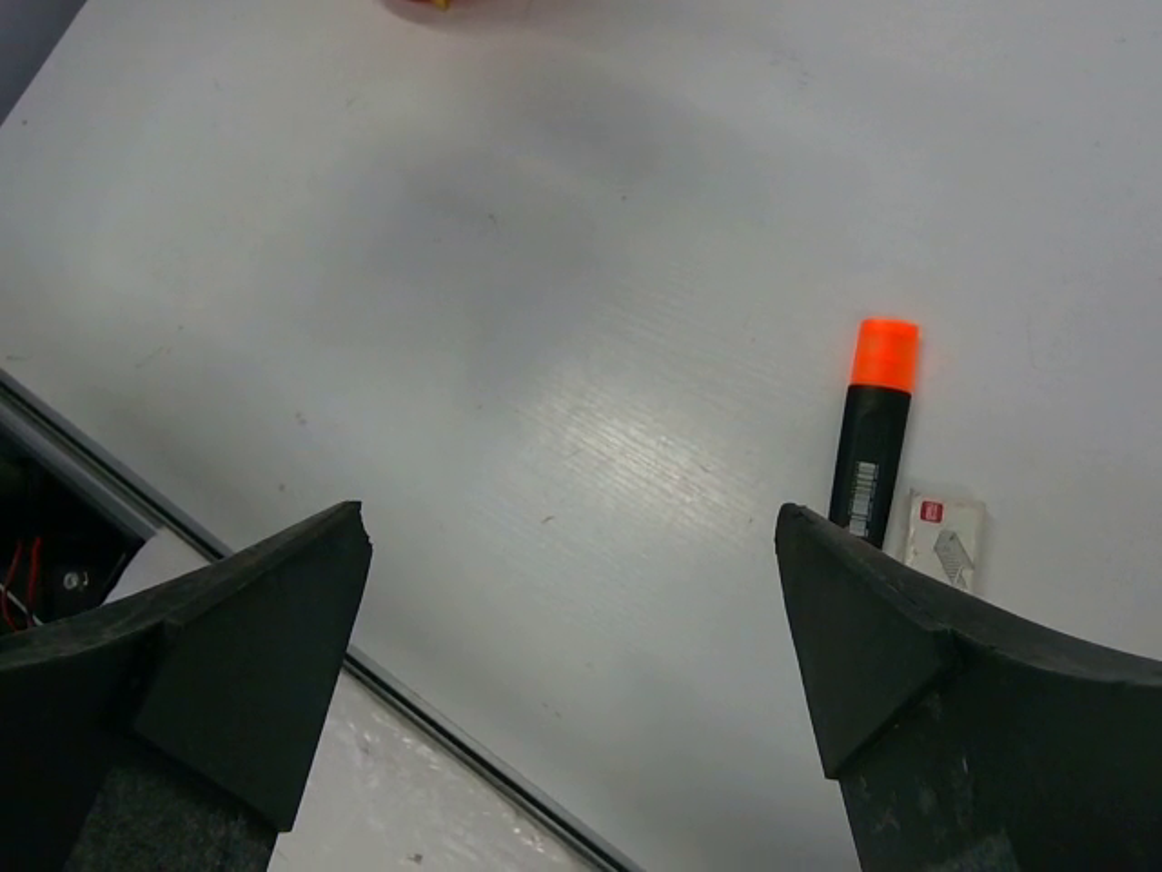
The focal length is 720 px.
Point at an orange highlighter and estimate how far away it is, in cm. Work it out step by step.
Position in the image: (877, 407)
Edge pixels: (843, 425), (903, 436)
Size in pixels = sqrt((903 - 843)**2 + (436 - 425)**2) = 61 px
True size ~ 2.6 cm
Distance from the camera = focal length * true size / size in pixels = 720 * 2.6 / 61 = 30.7 cm
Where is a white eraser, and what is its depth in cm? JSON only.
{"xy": [946, 525], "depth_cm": 29.4}
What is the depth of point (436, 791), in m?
0.335
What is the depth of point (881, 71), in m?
0.369
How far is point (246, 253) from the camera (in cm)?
45.2
